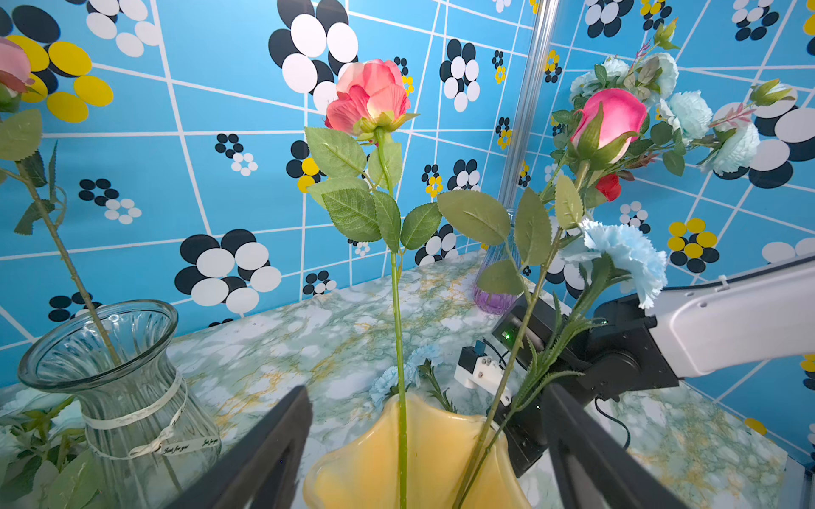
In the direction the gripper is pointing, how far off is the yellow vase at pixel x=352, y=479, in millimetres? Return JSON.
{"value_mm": 40}

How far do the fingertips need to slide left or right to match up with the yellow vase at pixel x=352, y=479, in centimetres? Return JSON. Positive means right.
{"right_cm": -4.6}

